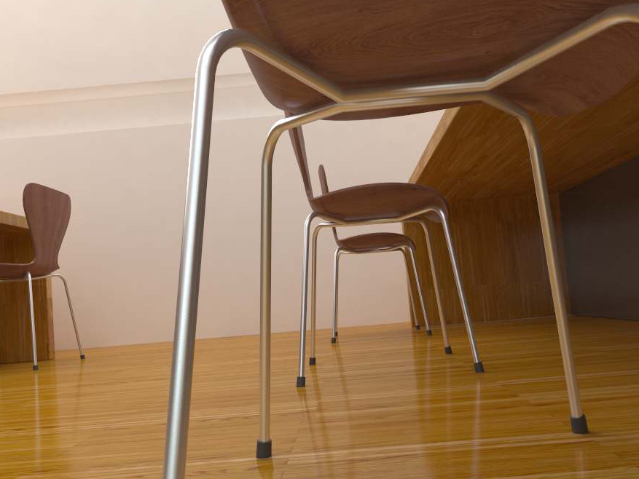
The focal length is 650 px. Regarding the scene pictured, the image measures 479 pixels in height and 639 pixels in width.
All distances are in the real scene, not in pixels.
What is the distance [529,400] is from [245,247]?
2.75 metres

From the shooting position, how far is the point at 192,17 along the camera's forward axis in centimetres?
371

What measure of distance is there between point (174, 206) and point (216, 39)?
3292mm

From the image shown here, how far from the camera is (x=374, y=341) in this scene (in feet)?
7.57

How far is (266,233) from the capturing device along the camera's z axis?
710 millimetres

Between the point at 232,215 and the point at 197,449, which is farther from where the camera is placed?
the point at 232,215

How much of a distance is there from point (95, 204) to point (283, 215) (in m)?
1.06

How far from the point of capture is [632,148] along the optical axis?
2.01 m

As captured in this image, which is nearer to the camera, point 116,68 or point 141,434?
point 141,434

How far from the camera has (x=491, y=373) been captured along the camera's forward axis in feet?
4.09

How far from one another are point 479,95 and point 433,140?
4.20 ft

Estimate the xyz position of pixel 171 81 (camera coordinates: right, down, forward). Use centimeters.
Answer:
(-84, -90, 373)

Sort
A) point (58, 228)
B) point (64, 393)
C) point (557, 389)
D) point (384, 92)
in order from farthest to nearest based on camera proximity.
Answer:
point (58, 228) > point (64, 393) > point (557, 389) > point (384, 92)

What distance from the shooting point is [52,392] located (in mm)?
1577

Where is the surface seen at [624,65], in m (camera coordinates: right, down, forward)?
(0.24, -0.14, 0.51)

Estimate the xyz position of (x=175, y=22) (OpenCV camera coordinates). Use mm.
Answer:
(-820, -1237, 3714)

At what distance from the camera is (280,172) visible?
142 inches

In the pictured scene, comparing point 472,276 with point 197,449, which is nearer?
point 197,449

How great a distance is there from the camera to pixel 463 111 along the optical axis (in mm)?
1423

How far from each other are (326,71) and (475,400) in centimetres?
64

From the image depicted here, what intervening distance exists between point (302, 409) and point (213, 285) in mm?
2608

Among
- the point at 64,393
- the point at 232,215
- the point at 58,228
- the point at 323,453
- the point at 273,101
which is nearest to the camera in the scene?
the point at 273,101

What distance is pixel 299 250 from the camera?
357 centimetres
